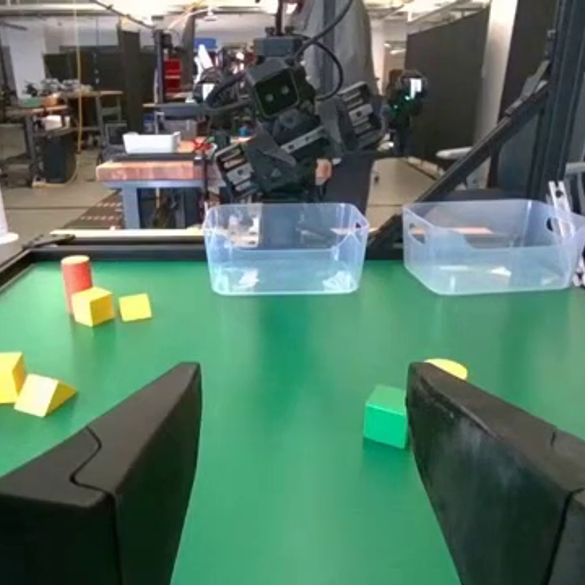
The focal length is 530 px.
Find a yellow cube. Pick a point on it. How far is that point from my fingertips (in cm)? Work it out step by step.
Where the fingertips would meet: pixel (310, 389), depth ≈ 11.0 cm
Yellow cube: pixel (90, 301), depth ≈ 54.4 cm
Ahead = object depth - fingertip depth = 54.4 - 11.0 = 43.4 cm
Right of the fingertips ≈ -18.8 cm
Down from the fingertips ≈ -1.4 cm
Straight-line distance = √(ahead² + right² + down²) = √(43.4² + (-18.8)² + (-1.4)²) = 47.3 cm
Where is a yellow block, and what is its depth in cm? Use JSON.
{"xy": [0, 372], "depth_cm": 41.4}
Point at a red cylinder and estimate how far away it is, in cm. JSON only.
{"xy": [75, 265], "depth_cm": 55.9}
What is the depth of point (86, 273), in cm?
56.8
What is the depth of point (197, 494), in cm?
32.6
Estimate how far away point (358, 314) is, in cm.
57.2
